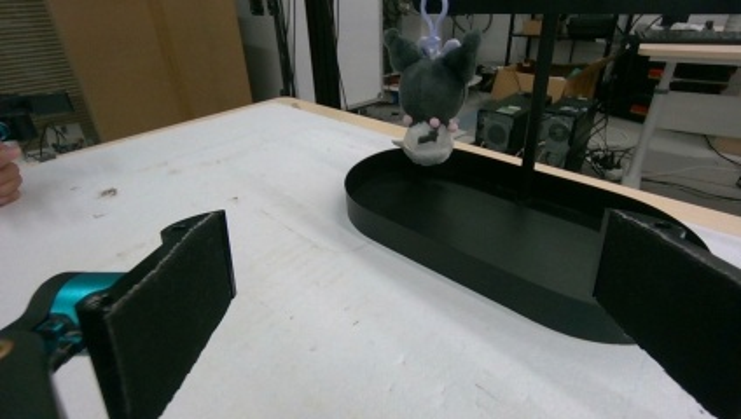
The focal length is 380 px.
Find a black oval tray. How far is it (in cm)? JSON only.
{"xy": [516, 247], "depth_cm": 31.6}
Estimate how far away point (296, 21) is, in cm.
172.2
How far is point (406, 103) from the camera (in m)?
0.36
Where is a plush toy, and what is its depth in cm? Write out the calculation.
Position in the image: (436, 72)
Edges: (429, 165), (432, 48)
Span in pixels = sqrt((432 - 429)^2 + (165 - 48)^2) = 117 px
True span: about 10.9 cm
Depth = focal length * true span / span in pixels = 380 * 10.9 / 117 = 35.4 cm
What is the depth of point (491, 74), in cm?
312.2
